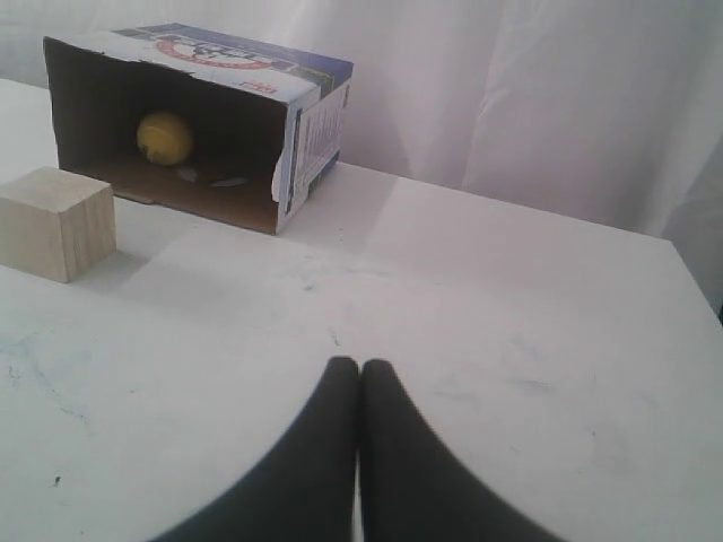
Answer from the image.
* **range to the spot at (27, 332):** 37.7 cm
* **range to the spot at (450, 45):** 72.6 cm
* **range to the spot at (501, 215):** 67.8 cm
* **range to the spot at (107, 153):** 62.5 cm
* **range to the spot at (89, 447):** 30.9 cm
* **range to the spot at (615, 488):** 34.3 cm
